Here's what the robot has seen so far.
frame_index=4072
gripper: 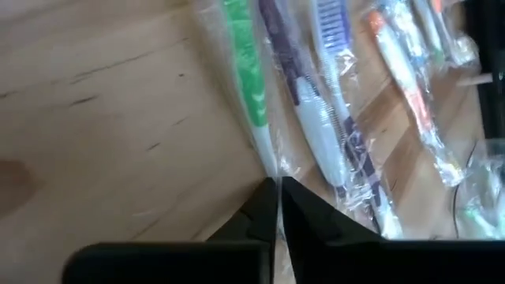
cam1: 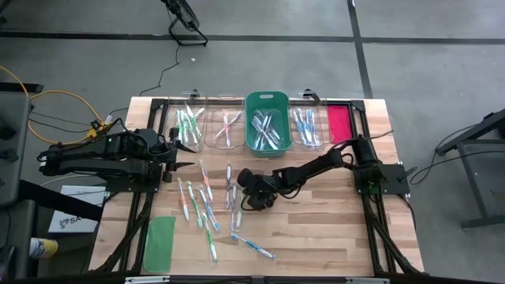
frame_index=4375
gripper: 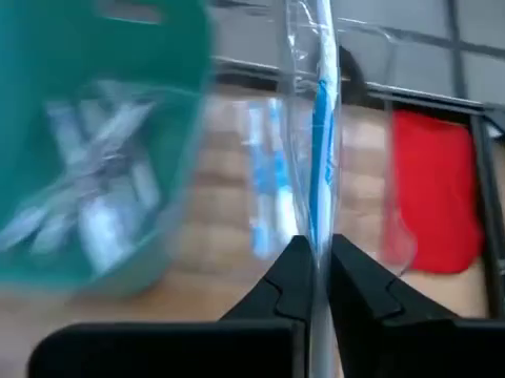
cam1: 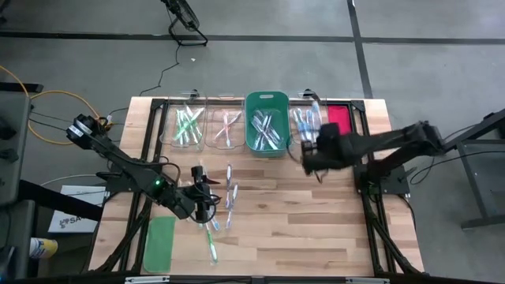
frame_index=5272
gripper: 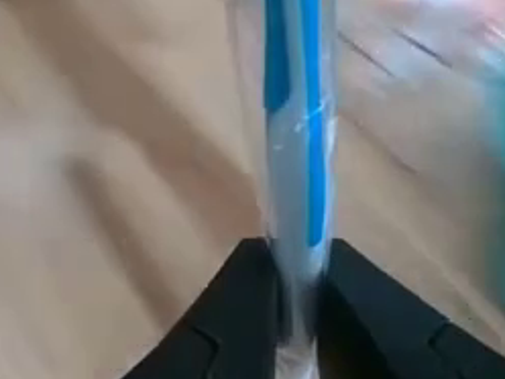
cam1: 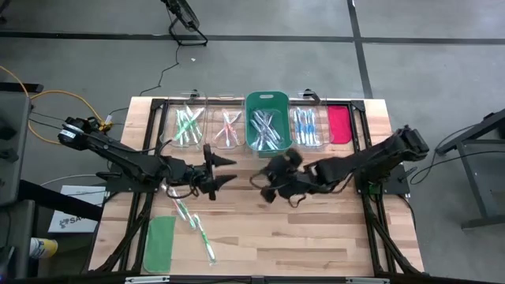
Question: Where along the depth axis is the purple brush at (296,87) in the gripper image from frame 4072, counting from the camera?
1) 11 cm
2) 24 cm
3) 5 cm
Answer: 1

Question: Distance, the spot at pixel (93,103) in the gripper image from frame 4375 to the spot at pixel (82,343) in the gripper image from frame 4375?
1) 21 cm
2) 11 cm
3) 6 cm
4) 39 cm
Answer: 4

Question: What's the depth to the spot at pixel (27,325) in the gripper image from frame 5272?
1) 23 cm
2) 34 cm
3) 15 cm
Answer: 2

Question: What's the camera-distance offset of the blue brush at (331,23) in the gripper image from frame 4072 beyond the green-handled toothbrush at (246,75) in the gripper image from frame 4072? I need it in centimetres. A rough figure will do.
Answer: 3 cm

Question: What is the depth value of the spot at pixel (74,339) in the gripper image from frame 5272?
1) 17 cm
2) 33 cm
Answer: 2

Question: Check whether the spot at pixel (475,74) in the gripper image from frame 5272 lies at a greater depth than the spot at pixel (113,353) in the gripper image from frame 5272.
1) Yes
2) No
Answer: 1

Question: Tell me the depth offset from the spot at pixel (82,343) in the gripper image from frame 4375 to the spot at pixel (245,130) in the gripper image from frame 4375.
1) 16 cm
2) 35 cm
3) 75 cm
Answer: 2

